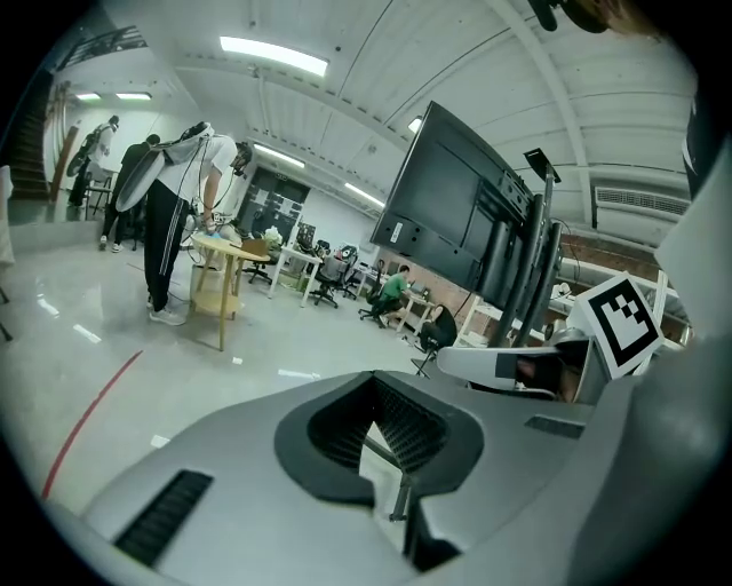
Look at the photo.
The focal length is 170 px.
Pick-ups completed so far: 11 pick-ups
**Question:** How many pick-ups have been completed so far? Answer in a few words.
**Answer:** 11 pick-ups

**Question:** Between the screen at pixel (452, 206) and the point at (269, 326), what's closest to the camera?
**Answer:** the screen at pixel (452, 206)

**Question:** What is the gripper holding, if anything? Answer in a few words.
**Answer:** Nothing that can be seen.

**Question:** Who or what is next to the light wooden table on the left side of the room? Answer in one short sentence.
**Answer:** A person in a white top and dark striped trousers is standing next to the table.

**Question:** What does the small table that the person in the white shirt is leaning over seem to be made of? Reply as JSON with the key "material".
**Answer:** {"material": "wood"}

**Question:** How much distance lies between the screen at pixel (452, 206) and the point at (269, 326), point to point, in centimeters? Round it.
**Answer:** 180cm

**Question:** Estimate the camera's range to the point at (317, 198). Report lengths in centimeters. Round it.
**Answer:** 420cm

